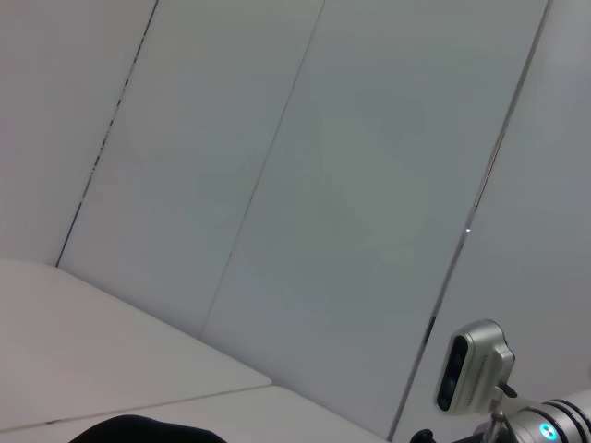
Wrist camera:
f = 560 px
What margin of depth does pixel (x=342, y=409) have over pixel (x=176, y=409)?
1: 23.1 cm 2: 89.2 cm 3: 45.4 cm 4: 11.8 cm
1
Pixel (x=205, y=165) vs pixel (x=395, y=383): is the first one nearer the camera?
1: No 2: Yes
1
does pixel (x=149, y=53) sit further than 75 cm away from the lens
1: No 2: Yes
2
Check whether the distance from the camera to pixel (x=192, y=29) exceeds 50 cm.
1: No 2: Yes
2
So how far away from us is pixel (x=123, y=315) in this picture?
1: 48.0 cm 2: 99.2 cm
2
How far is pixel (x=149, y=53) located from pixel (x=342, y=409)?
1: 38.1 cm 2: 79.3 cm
2
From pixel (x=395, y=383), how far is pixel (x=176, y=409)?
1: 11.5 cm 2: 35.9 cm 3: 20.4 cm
2
